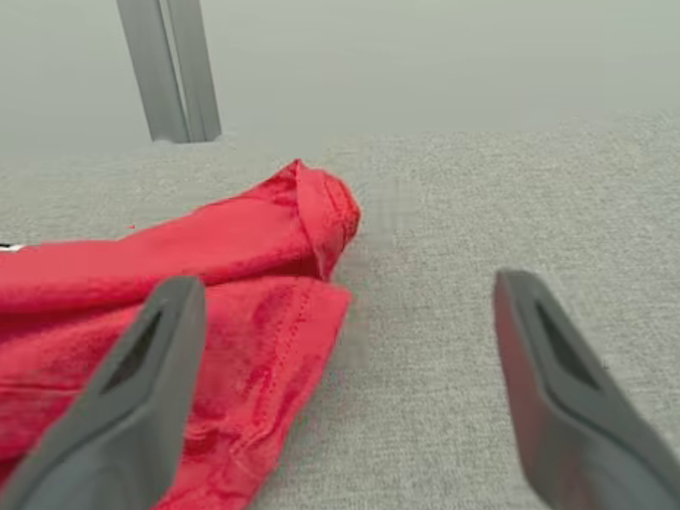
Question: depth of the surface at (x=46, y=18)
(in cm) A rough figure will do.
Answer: 67 cm

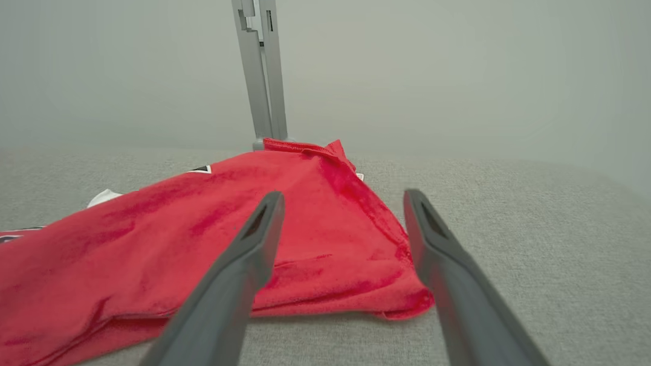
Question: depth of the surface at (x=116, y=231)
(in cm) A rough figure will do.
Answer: 21 cm

